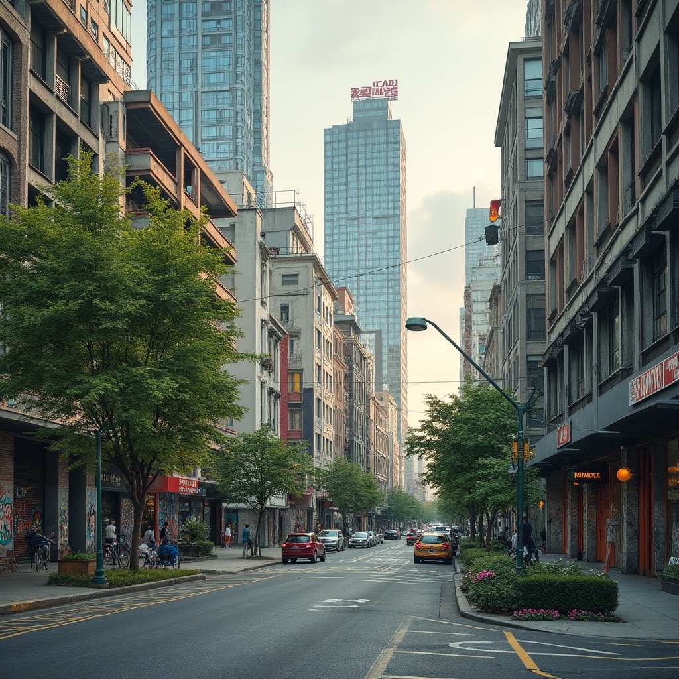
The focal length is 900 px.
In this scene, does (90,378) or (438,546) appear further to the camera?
(438,546)

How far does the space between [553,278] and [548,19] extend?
46.1 ft

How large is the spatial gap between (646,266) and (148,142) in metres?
33.0

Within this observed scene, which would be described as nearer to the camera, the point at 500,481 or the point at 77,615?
the point at 77,615

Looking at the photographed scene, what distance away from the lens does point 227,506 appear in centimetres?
7062

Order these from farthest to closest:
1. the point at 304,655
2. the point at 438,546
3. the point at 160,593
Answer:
the point at 438,546 > the point at 160,593 > the point at 304,655

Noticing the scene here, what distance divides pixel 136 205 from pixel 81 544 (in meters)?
18.5

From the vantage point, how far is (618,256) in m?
27.0

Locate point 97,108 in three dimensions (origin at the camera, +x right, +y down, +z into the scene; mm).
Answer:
(-10930, -10422, 40812)

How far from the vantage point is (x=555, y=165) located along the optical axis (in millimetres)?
45156

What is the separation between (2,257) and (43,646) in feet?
51.5

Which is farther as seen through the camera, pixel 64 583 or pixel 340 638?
pixel 64 583

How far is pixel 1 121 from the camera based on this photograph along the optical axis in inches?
1243

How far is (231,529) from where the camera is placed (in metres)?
66.5

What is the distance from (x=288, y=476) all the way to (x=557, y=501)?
14869 mm

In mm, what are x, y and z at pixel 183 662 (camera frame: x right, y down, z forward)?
(-2103, 4344, 12188)

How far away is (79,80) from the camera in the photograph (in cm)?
3884

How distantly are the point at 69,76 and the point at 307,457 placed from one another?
2611 centimetres

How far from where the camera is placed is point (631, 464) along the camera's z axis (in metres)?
30.7

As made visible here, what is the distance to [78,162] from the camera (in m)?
28.0

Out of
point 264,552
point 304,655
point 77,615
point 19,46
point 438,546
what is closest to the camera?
point 304,655

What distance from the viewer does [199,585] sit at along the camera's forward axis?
2891 centimetres

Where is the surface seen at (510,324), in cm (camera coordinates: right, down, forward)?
(1435, -125, 7606)
